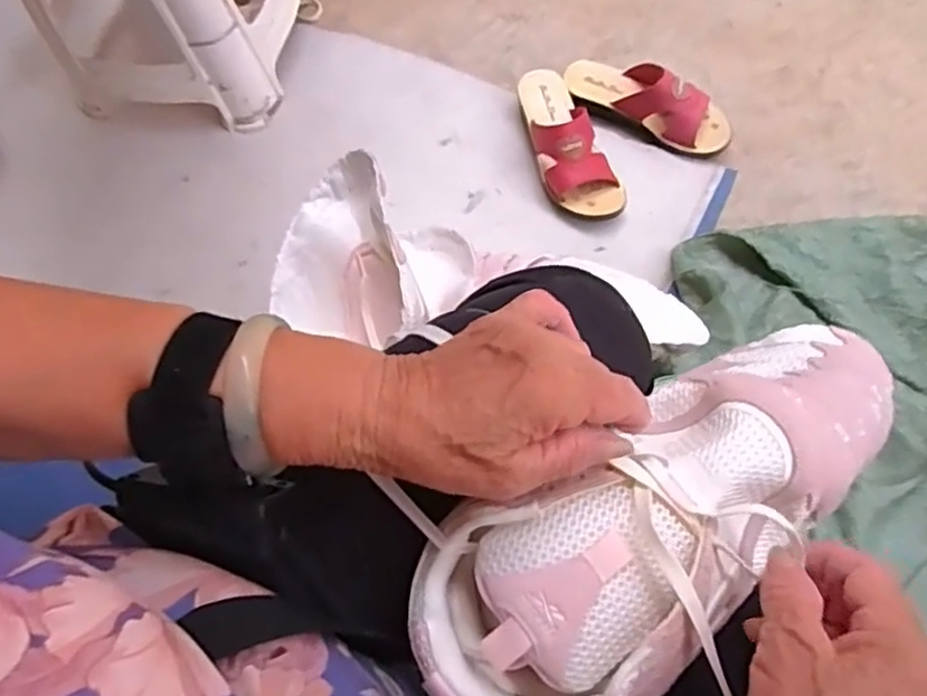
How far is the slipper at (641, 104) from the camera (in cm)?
92.8
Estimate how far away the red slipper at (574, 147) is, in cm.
89.4
